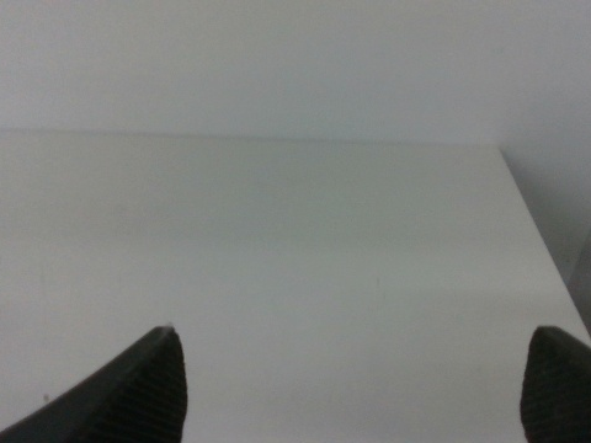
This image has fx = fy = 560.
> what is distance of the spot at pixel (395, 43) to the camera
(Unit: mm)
Depth: 557 mm.
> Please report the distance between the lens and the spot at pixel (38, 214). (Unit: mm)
It's roughly 512 mm from the lens.
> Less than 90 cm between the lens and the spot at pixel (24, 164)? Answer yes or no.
yes
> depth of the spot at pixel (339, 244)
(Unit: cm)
About 47.9 cm.
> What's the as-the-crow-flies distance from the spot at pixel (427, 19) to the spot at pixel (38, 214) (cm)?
40.9 cm or so.
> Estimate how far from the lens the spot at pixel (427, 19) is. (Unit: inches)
Roughly 21.3 in.
